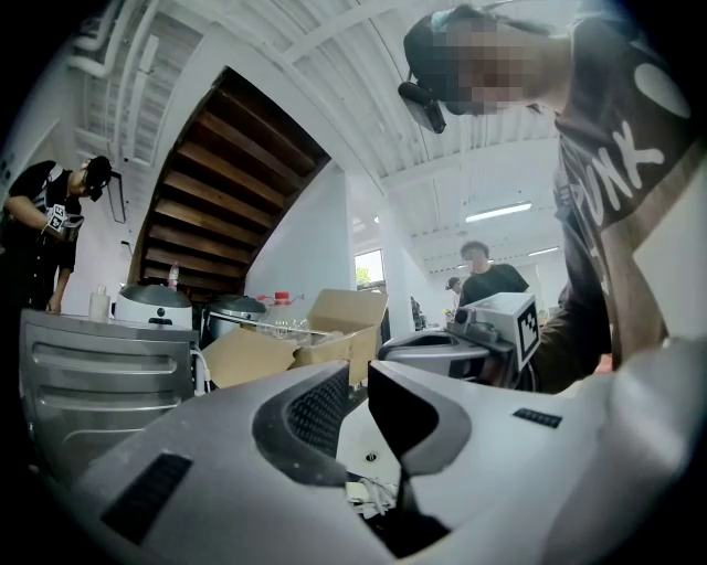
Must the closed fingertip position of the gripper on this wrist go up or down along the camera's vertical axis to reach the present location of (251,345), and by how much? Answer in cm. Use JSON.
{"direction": "down", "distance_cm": 19.3}

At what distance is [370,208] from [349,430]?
230.0 cm

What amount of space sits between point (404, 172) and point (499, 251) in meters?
3.755

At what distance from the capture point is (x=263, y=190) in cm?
143.0

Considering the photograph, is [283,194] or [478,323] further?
[283,194]

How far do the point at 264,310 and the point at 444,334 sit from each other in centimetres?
164.3

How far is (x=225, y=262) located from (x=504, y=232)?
5292 millimetres

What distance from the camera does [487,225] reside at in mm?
2807

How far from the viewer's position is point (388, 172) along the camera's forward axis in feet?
6.172

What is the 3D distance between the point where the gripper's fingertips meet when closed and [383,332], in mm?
1984

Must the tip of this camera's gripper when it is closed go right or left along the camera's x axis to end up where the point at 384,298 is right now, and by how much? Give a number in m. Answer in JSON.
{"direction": "right", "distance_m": 0.196}

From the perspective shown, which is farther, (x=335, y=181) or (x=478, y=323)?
(x=335, y=181)

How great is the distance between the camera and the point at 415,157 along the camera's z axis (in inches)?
64.17

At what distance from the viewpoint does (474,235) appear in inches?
124.03

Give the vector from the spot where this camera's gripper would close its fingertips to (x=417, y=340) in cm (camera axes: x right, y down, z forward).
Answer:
(6.7, 1.8, 7.9)

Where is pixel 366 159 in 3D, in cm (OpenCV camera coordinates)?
(11.4, -129.4, 153.0)

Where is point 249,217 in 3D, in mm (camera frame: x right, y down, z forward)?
(-1103, -663, 1500)

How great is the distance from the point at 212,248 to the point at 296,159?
1308 mm

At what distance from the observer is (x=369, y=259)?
9.897ft

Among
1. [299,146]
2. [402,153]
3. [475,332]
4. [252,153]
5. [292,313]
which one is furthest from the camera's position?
[402,153]

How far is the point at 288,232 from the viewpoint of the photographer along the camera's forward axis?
5.617 ft

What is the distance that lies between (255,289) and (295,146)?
5.383 ft

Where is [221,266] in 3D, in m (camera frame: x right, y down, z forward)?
(-1.650, -0.187, 1.731)

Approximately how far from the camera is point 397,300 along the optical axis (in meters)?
1.964

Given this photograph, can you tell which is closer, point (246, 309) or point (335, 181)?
point (246, 309)

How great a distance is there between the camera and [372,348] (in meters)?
0.891

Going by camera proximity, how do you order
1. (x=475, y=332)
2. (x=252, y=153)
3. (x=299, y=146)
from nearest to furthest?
(x=475, y=332), (x=252, y=153), (x=299, y=146)
